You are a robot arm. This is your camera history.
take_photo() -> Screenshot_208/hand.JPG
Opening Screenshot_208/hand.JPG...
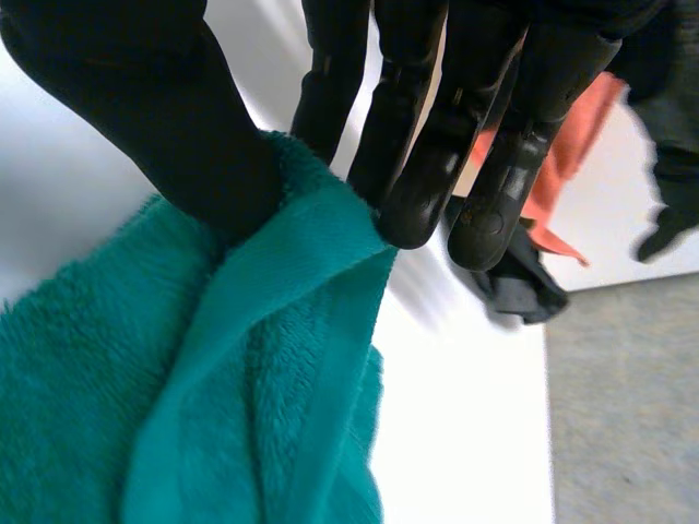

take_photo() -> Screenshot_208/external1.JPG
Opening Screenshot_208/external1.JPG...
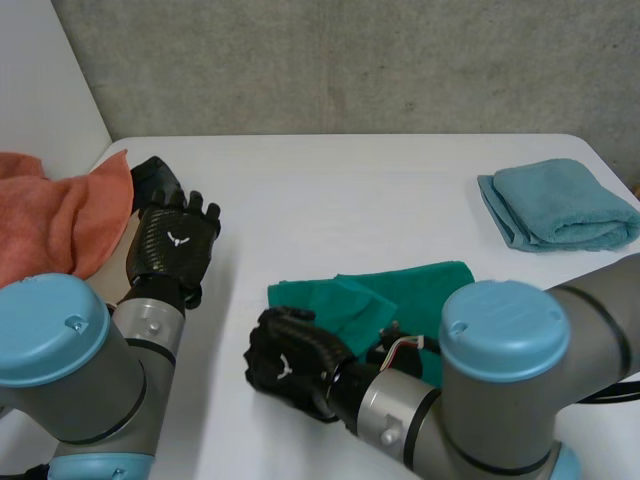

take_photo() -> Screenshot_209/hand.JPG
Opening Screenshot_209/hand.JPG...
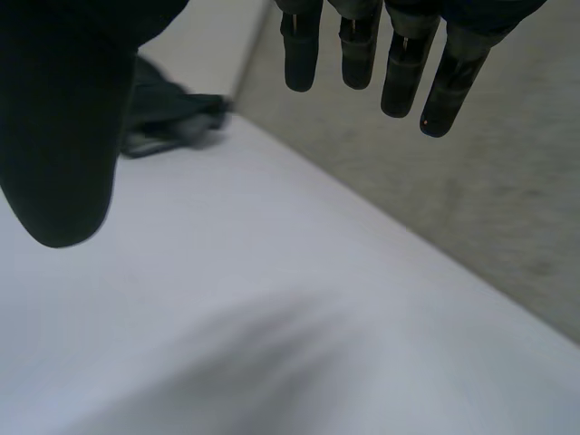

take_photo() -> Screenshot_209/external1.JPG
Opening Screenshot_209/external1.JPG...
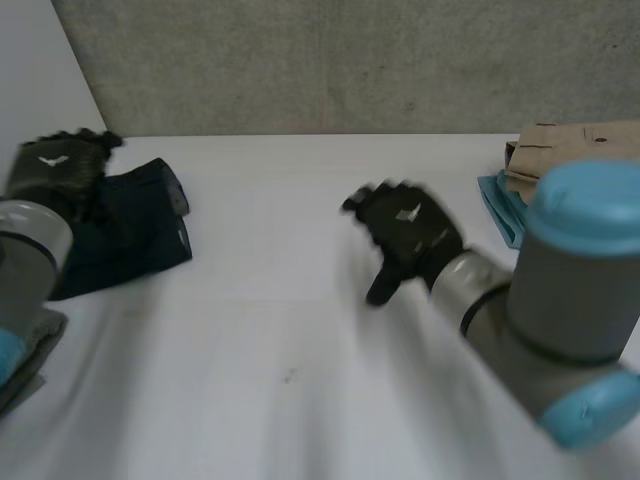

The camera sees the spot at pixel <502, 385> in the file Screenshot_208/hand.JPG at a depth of 53.2 centimeters.
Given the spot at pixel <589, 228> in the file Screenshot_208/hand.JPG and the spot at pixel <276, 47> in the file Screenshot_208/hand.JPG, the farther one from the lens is the spot at pixel <589, 228> in the file Screenshot_208/hand.JPG.
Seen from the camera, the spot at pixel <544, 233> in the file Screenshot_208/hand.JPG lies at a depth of 62.7 centimeters.
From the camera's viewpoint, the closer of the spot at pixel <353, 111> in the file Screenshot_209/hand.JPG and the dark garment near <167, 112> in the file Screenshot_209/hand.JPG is the dark garment near <167, 112> in the file Screenshot_209/hand.JPG.
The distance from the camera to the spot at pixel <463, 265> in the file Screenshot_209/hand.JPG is 64.1 centimeters.
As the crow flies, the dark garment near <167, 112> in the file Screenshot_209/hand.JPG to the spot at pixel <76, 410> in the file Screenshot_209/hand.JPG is 41.8 centimeters.
